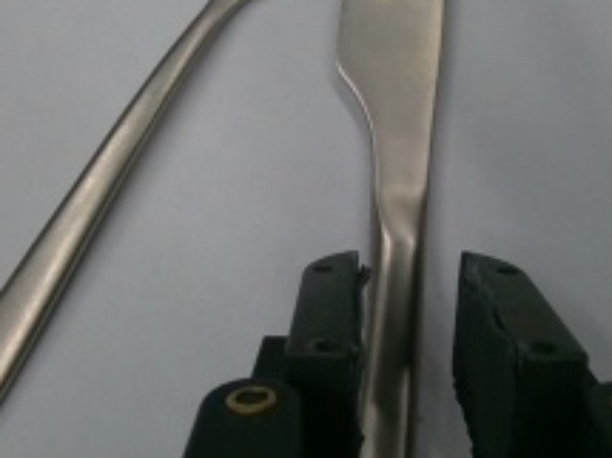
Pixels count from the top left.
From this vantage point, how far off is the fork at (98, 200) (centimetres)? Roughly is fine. Approximately 13cm
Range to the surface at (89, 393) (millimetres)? Approximately 129mm
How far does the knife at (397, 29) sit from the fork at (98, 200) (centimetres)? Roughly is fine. Approximately 7cm
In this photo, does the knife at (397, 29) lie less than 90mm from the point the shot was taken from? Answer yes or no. No
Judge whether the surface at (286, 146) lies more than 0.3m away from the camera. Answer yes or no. No
